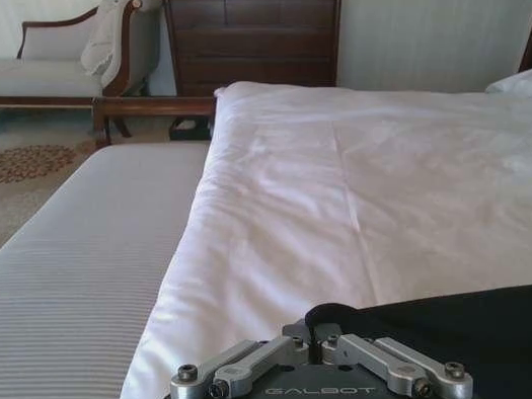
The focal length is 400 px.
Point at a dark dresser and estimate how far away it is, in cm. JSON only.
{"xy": [275, 36], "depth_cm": 264.7}
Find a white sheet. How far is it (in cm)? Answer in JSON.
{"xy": [360, 198], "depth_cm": 75.1}
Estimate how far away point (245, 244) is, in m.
0.644
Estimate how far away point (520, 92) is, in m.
1.479
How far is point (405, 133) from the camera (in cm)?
103.5
